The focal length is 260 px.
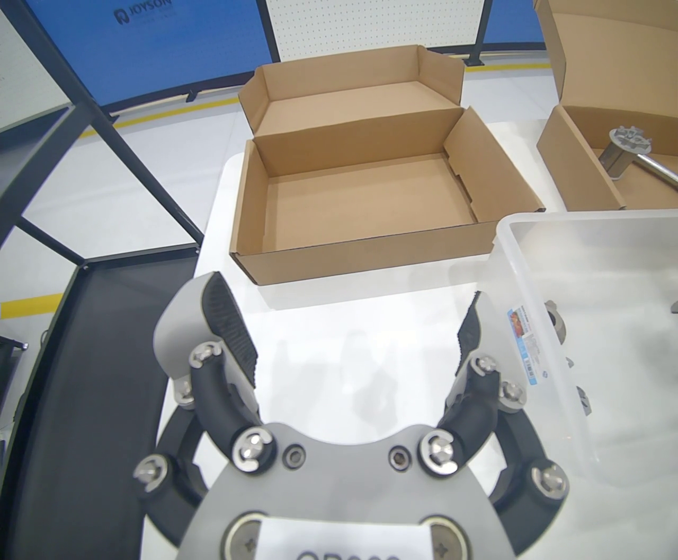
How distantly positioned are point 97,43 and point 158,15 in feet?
1.514

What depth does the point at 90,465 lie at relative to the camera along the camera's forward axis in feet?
1.222

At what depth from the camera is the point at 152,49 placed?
148.6 cm

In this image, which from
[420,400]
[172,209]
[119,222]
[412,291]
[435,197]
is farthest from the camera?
[119,222]

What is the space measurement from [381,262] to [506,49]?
2.119m

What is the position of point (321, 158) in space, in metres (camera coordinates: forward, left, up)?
(0.385, 0.016, 0.189)

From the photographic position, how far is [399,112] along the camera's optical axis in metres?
0.381

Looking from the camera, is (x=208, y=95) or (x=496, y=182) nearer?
(x=496, y=182)

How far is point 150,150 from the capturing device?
1.461 meters

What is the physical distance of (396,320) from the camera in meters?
0.277

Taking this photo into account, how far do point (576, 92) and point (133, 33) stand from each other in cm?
230.7

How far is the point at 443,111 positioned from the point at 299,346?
1.224ft

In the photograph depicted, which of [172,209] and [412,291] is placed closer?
[412,291]

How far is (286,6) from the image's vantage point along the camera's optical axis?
0.892 m

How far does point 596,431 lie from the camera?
200 mm

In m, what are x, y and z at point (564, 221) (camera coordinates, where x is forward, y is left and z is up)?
(0.192, -0.185, 0.049)

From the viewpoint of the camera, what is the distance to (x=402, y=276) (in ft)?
0.988
